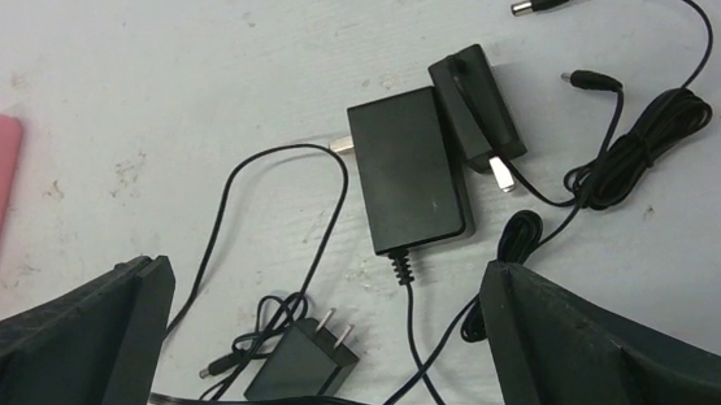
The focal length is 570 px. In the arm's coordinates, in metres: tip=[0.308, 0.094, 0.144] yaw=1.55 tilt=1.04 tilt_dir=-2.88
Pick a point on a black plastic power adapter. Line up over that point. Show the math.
Black plastic power adapter: at (311, 362)
Spot straight below the gripper: (450, 265)
Error right in the picture ~ -0.063 m
Error up in the picture ~ -0.047 m
Picture right, in the arm's axes = (cos(yaw), sin(yaw)) = (cos(1.55), sin(1.55)) = (0.021, 1.000)
Picture up, in the arm's axes = (-sin(yaw), cos(yaw)) = (-1.000, 0.021)
Move = error right * picture right + error up * picture up = -0.063 * (0.021, 1.000) + (-0.047) * (-1.000, 0.021) = (0.046, -0.064) m
New position = tip + move = (0.308, 0.094) + (0.046, -0.064) = (0.354, 0.030) m
Length of the move = sqrt(0.046**2 + (-0.064)**2) = 0.079 m
Lined up already (within 0.02 m)? 0.079 >= 0.02, so no
